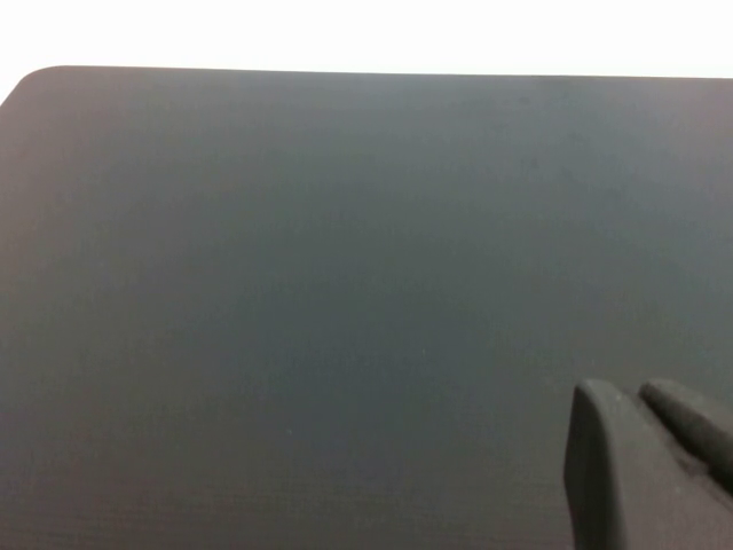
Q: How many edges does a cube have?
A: Twelve edges
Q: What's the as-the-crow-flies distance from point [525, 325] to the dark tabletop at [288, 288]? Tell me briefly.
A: ~12.3 cm
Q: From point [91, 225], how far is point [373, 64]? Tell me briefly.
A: Approximately 27.4 cm.
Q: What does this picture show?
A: It shows a plain dark grey surface against a bright white background, with part of a dark gripper at the lower right.
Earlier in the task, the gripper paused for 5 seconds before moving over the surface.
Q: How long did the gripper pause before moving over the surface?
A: 5 seconds
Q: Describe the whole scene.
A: A smooth, dark grey surface with a rounded corner fills most of the view, and nothing is resting on the part in sight. Beyond its far edge everything is bright white. The tips of a dark gripper reach in from the lower right.
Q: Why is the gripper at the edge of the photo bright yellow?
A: It isn't yellow; the gripper is dark grey.
